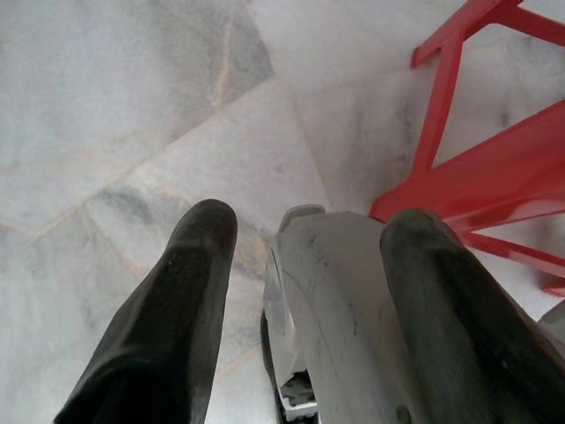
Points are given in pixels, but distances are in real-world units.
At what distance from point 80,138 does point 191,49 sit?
21.9cm

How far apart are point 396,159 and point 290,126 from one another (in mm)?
176

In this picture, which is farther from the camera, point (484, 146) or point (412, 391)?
point (484, 146)

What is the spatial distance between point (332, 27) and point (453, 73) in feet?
0.76

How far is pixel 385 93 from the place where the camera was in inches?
22.95

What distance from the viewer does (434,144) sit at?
44.2 cm

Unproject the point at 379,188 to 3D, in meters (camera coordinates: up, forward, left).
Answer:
(0.039, 0.565, -0.151)

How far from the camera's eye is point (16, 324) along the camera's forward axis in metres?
0.51

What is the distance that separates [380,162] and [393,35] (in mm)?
220

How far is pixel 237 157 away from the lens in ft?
1.82

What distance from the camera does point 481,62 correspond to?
601 millimetres

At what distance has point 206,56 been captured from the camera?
0.57 meters

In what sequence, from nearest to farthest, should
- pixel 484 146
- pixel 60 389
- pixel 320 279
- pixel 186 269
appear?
pixel 186 269 < pixel 320 279 < pixel 484 146 < pixel 60 389

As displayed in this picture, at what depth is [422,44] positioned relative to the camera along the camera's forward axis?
1.892 ft

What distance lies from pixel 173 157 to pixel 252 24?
253 mm

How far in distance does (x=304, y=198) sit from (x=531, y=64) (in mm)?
458

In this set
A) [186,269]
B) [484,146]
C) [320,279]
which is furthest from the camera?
[484,146]

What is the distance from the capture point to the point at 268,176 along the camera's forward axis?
0.56 m

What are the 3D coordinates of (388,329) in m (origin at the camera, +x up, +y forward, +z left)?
(-0.031, 0.095, -0.028)

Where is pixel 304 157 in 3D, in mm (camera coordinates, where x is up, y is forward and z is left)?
(86, 562, -33)

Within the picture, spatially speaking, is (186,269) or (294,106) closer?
(186,269)

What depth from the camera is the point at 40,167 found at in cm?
53.6

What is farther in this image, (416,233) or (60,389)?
(60,389)
